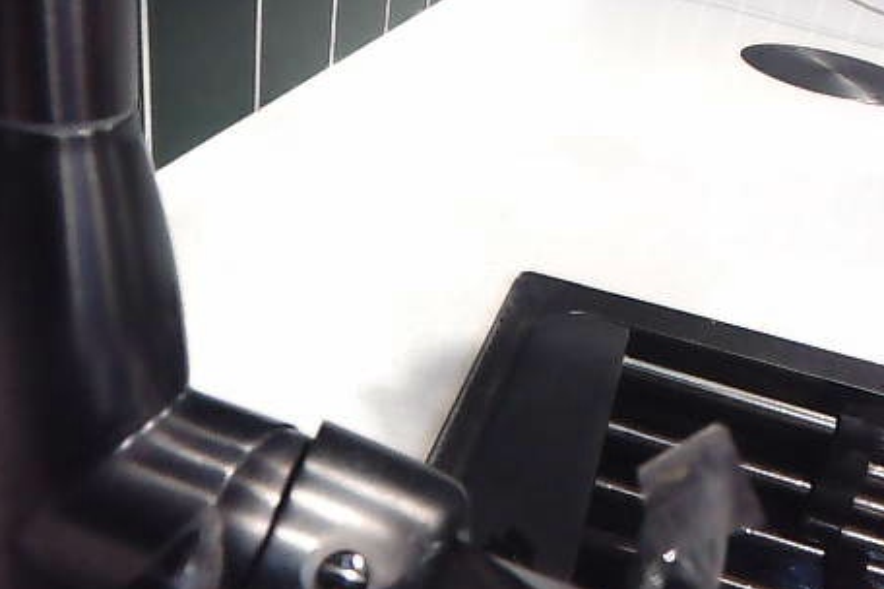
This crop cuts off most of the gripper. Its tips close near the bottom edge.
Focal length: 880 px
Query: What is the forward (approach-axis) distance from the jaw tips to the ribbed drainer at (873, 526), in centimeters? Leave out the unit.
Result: 19
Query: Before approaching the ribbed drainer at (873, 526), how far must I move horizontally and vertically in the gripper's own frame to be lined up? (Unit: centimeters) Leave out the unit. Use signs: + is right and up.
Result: (16, -20)
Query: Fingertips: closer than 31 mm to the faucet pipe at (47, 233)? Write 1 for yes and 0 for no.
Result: 0
